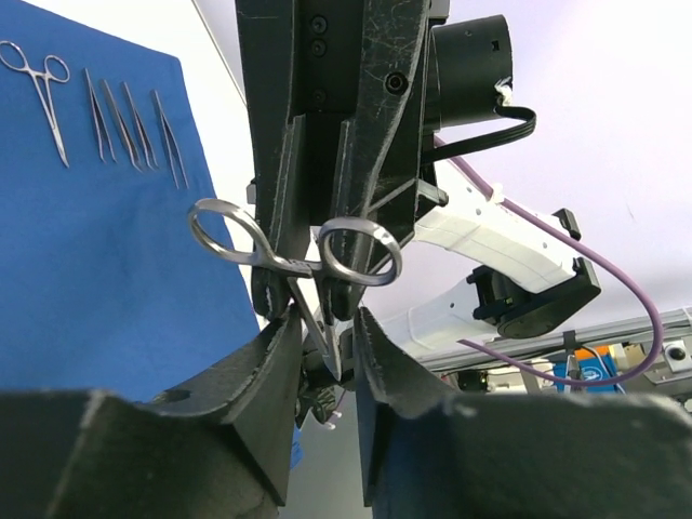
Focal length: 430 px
Which is farther out, the scissors at pixel x=294, y=264 or pixel x=293, y=69?
pixel x=293, y=69

Let me know the depth of pixel x=600, y=22.
0.609 meters

what is distance between the scissors at pixel x=294, y=264 and pixel x=373, y=334
0.031 meters

Quick one: depth of pixel x=217, y=407?
0.065 meters

Judging from the image, how far is pixel x=210, y=68 from pixel x=489, y=54?
0.586 meters

Looking at this photo, what's the depth of pixel x=210, y=68?
0.686 meters

Depth reading at pixel x=373, y=334?
0.112 meters

